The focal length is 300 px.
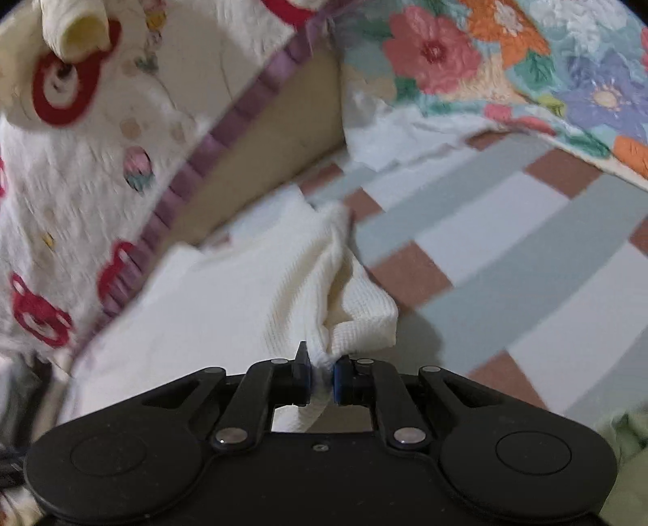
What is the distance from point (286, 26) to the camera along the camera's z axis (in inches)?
12.73

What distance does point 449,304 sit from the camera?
0.202 m

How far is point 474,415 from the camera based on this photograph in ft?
0.200

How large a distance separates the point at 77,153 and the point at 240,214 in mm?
349

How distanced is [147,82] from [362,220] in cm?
41.6

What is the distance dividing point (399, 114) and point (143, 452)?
0.495 metres

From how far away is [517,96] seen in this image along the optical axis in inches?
12.11

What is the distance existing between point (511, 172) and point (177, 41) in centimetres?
50.3

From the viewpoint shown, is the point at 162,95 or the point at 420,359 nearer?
the point at 420,359

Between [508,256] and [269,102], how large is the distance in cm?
40.6

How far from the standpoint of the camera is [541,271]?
0.569 feet

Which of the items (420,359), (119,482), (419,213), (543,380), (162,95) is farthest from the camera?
(162,95)

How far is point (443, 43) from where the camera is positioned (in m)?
0.342

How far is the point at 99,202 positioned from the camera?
1.477ft

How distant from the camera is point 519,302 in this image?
0.560 feet

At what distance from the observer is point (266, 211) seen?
1.550 feet

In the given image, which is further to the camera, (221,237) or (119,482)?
(221,237)

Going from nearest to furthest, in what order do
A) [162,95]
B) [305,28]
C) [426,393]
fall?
[426,393] < [305,28] < [162,95]

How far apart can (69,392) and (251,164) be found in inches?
27.41

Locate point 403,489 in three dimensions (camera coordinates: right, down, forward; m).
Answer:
(0.015, 0.037, 0.043)

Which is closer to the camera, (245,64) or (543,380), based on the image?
(543,380)

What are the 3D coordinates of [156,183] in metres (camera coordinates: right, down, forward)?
(-0.284, -0.173, 0.460)

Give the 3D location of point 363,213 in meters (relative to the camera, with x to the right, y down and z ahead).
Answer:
(0.049, -0.076, 0.329)
